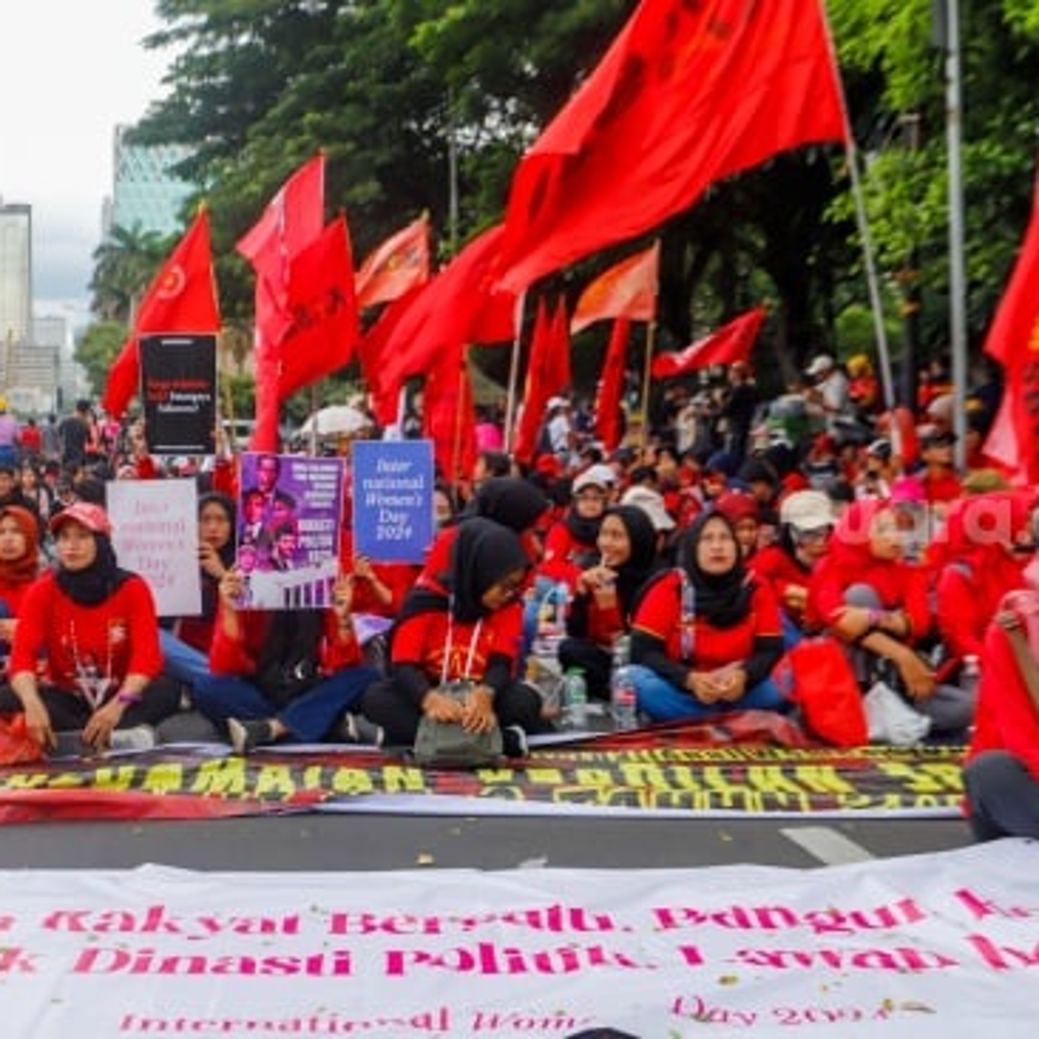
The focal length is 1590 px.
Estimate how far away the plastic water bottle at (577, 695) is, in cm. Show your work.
Opposite edges: (575, 668), (575, 730)
Physical size ≈ 31.6 cm
Apparent size = 730 - 668 = 62 px
Distance from the camera = focal length · physical size / apparent size = 1590 · 31.6 / 62 = 810.4 cm
